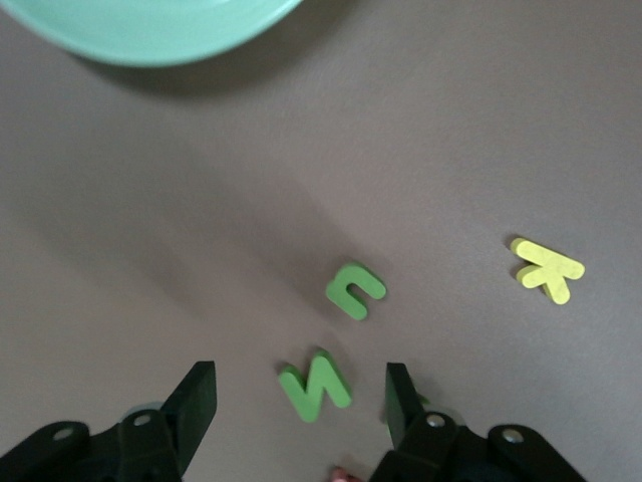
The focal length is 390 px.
- Any U-shaped green letter in view?
- yes
